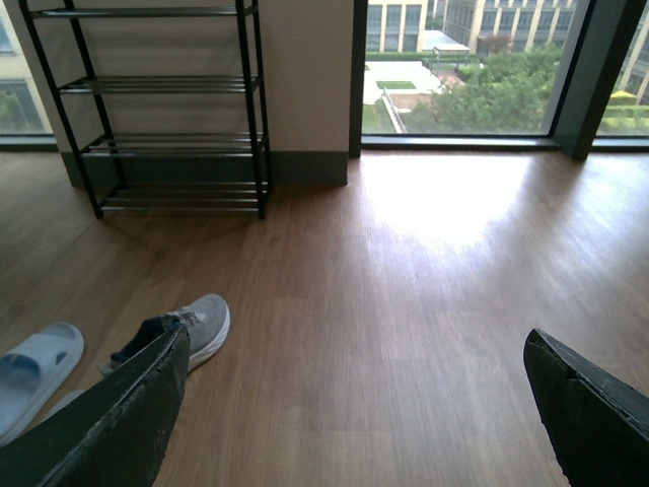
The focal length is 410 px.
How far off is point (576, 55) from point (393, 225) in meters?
1.032

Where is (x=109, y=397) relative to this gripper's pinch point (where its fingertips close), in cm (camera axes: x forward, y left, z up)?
(-2.9, 4.6, -0.4)

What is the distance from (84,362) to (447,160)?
1286 mm

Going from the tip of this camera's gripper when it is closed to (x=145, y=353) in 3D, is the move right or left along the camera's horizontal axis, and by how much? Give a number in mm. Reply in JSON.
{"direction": "left", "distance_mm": 46}

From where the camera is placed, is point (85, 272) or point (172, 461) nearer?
point (172, 461)

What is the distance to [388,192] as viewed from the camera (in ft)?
4.179

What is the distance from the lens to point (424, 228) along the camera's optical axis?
3.583 ft

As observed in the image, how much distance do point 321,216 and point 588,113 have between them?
1.073 meters

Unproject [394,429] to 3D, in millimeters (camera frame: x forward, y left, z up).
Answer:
(614, -107, -277)

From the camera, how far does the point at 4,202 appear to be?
1212 mm

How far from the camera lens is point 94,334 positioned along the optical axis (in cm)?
77.1

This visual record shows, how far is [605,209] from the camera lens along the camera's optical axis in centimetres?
118.2

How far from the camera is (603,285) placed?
0.893 m

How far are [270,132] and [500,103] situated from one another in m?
0.947

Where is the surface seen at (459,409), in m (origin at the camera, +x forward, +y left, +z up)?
(0.640, -0.215, -0.257)

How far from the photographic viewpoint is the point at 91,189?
117.2cm

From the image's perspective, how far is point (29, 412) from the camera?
61.7 centimetres

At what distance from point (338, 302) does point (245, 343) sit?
20.8 centimetres

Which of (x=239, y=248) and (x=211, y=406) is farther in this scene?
(x=239, y=248)

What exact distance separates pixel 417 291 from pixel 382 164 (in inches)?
27.84

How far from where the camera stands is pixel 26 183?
1328 millimetres

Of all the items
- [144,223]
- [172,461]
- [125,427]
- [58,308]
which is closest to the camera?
[125,427]

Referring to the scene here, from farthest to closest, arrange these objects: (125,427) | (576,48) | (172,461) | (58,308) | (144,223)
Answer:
(576,48) → (144,223) → (58,308) → (172,461) → (125,427)

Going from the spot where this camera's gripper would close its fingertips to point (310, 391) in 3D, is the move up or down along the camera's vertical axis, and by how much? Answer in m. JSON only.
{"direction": "down", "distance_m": 0.214}

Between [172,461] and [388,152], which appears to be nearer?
[172,461]

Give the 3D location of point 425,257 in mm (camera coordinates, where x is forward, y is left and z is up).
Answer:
(983, -245, -22)

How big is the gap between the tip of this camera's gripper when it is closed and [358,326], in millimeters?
703
